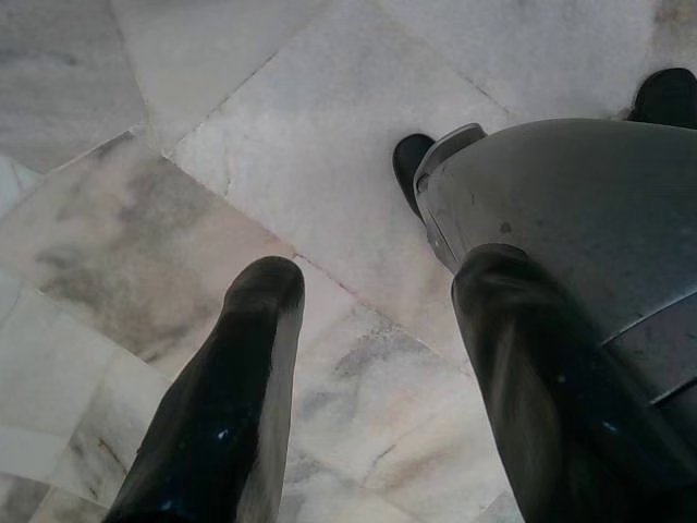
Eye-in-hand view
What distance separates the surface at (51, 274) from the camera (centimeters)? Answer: 64.1 centimeters
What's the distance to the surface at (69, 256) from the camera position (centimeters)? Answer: 63.2 centimeters
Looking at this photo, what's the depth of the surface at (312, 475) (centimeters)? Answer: 71.4 centimeters
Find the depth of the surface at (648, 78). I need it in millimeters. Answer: 529 millimeters
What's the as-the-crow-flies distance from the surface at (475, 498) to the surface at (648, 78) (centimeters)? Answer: 64.9 centimeters
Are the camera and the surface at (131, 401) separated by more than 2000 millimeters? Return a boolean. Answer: false
